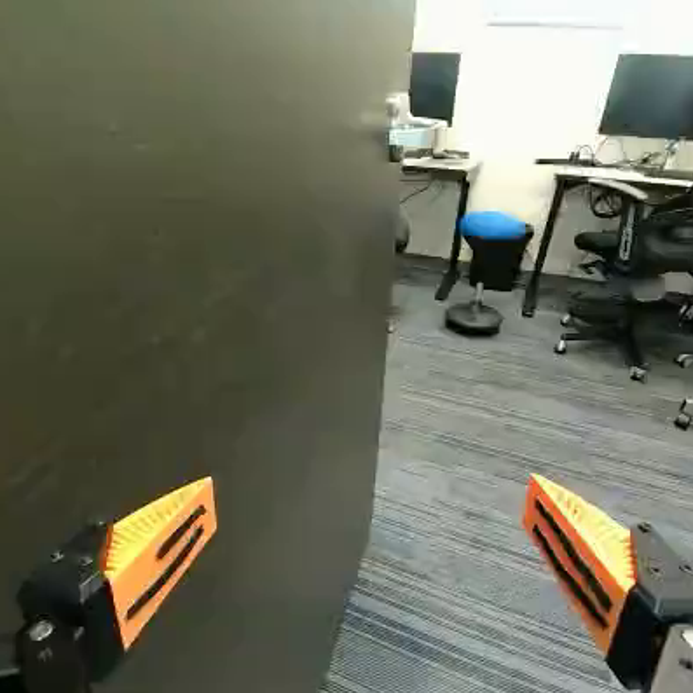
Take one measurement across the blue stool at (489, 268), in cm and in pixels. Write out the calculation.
Physical size ≈ 61.2 cm
Endpoints: (479, 334), (498, 212)
Apparent size = √((498 − 479)² + (334 − 212)²) = 123 px
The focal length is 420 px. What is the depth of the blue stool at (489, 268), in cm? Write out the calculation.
Distance from the camera = focal length × physical size ÷ apparent size = 420 × 61.2 ÷ 123 = 209.0 cm
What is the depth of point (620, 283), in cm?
203.7
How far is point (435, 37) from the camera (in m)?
2.43
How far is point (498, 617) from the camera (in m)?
1.04
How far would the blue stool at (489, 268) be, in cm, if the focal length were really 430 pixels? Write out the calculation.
Distance from the camera = focal length × physical size ÷ apparent size = 430 × 61.2 ÷ 123 = 214.0 cm
